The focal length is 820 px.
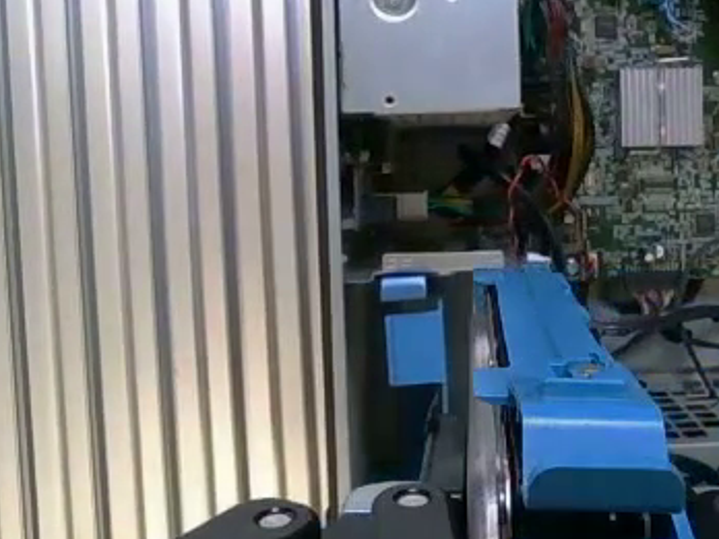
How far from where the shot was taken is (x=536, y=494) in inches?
3.89

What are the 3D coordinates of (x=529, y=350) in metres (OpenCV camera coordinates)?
(0.028, 0.013, 0.135)

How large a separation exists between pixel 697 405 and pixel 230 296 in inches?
10.38

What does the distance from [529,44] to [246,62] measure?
0.577 ft

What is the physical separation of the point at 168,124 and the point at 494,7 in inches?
9.72

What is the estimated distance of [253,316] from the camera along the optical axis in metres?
0.482

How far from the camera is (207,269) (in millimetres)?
482

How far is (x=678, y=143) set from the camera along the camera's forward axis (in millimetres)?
416

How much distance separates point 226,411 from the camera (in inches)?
19.20

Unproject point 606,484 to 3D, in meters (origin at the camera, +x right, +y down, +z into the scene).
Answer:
(0.030, 0.026, 0.097)

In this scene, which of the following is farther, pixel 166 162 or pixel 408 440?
pixel 166 162

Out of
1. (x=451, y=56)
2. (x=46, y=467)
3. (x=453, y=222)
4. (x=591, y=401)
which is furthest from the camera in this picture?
(x=46, y=467)

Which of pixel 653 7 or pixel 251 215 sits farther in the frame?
pixel 251 215

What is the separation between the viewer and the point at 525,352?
0.134m

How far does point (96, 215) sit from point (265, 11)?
151mm

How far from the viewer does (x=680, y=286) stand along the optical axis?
434mm

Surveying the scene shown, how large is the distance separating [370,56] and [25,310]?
306mm

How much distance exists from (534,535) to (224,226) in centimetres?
39.2

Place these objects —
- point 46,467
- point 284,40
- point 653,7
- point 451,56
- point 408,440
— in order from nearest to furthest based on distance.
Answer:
1. point 451,56
2. point 408,440
3. point 653,7
4. point 284,40
5. point 46,467

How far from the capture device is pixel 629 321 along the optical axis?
1.452ft

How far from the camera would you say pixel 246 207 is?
47.7 cm

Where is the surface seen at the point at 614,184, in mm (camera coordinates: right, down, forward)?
(138, -46, 429)
